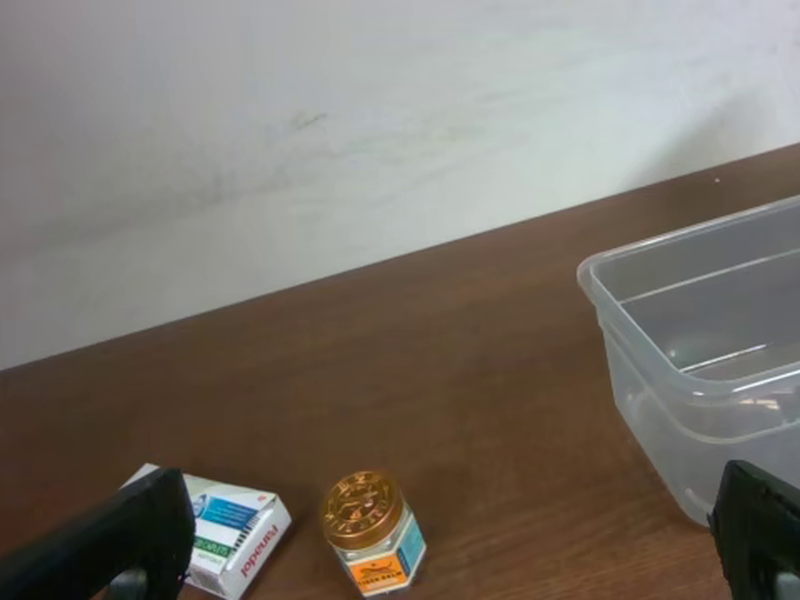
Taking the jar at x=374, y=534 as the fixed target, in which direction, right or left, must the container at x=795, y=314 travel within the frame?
left

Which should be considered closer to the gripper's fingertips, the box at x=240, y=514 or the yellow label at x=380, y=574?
yellow label

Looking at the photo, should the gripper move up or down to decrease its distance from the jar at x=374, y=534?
down

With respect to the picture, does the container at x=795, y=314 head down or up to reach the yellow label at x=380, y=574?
down

